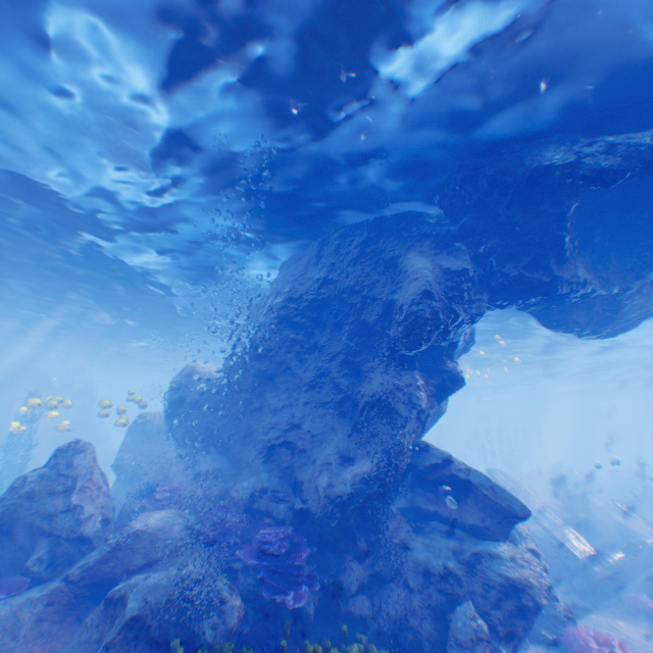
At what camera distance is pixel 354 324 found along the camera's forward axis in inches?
452

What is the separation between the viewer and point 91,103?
24.8ft

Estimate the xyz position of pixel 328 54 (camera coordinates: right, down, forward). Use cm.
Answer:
(3, -531, 637)

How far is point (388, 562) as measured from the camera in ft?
28.7

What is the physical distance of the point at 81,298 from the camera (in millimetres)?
19656

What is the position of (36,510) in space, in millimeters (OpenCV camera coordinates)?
(-7696, 4883, 8656)

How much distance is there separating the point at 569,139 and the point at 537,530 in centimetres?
1986

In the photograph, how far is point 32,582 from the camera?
26.6 feet

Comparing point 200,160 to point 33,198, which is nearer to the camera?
point 200,160

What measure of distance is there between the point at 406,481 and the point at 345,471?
11.1 ft

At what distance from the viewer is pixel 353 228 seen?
11555 mm

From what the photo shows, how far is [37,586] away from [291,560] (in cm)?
606

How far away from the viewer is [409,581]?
8.32 meters

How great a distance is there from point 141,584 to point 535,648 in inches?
422

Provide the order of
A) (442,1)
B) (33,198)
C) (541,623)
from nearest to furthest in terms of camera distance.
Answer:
(442,1) < (541,623) < (33,198)

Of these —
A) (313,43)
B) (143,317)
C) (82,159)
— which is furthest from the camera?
(143,317)

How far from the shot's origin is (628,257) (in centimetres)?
995

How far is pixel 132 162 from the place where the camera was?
363 inches

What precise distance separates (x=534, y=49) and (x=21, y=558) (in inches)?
652

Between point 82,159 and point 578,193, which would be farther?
point 82,159

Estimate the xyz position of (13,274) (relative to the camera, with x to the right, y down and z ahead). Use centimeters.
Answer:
(-1609, -265, 1680)

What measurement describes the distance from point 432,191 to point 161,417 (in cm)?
1766
